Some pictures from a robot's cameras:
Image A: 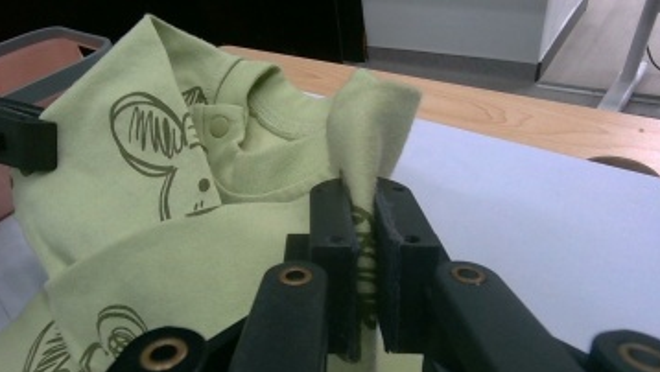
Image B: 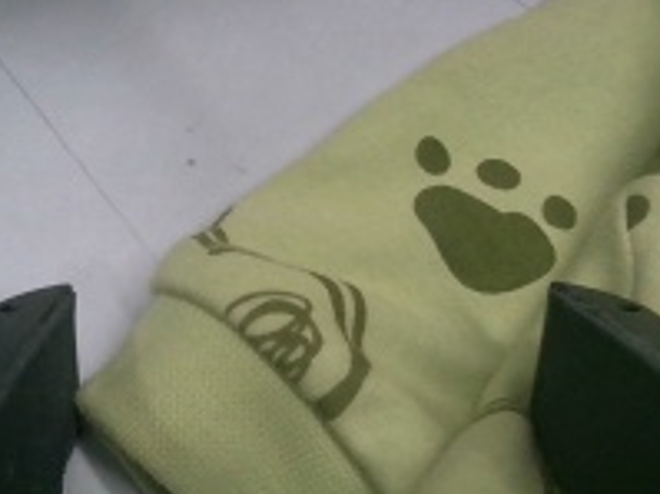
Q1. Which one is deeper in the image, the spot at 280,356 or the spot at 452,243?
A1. the spot at 452,243

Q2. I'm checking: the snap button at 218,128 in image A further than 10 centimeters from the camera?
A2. yes

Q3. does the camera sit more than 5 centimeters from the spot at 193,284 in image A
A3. yes

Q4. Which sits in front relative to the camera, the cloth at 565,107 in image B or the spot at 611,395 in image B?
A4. the spot at 611,395 in image B

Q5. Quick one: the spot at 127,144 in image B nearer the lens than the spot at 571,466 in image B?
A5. no

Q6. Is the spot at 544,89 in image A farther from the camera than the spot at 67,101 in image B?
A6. yes

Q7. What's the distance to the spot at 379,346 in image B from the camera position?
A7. ~9.7 centimeters

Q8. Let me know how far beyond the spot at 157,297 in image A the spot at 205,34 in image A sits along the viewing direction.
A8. ~124.2 centimeters

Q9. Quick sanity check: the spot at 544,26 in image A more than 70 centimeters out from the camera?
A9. yes

